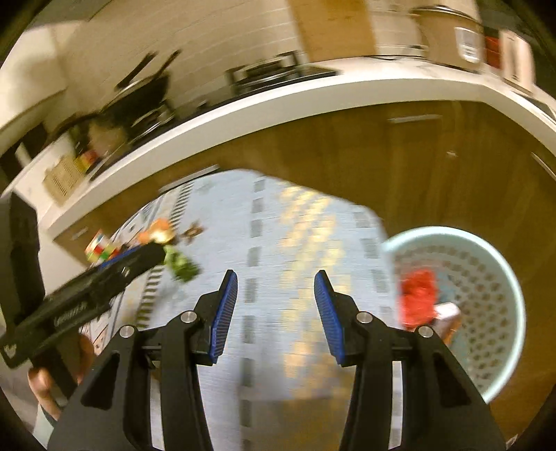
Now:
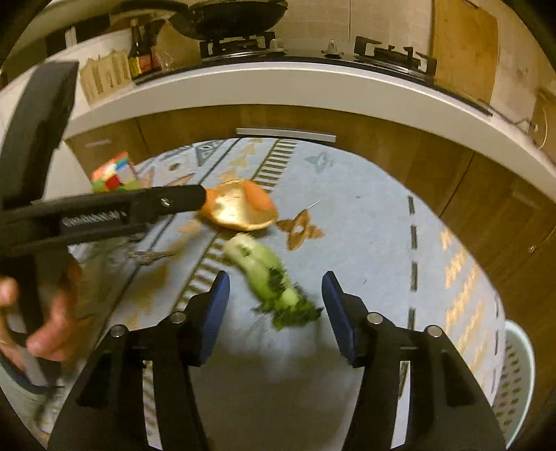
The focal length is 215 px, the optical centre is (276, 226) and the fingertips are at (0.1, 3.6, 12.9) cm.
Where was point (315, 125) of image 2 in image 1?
[202, 163]
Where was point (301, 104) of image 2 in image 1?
[185, 156]
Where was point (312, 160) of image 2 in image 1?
[202, 188]
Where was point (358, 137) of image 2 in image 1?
[232, 156]
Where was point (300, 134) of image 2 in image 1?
[195, 174]
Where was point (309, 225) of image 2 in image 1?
[197, 228]
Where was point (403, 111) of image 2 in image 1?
[253, 122]
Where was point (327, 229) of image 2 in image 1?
[206, 226]
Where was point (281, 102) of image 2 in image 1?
[178, 160]
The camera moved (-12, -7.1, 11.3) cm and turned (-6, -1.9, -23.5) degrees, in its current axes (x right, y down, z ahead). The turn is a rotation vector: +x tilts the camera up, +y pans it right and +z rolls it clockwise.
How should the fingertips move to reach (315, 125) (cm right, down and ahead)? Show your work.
Match in image 1: (202, 163)
Lens distortion: too large to triangulate
Estimated depth ≈ 26.8 cm
Right of the camera ≈ 5.2 cm
Down from the camera ≈ -13.9 cm
From the fingertips = (right, down, depth) - fingertips = (5.2, -13.9, 26.8) - (0.1, 3.6, 12.9) = (5.1, -17.5, 13.9) cm
Between the fingers? no
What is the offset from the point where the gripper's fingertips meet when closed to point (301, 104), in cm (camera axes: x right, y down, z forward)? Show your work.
Match in image 1: (185, 156)
Lens distortion: too large to triangulate
Estimated depth ≈ 24.0 cm
Right of the camera ≈ 3.1 cm
Down from the camera ≈ -15.5 cm
From the fingertips = (right, down, depth) - fingertips = (3.1, -15.5, 24.0) - (0.1, 3.6, 12.9) = (3.0, -19.1, 11.1) cm
Between the fingers? no
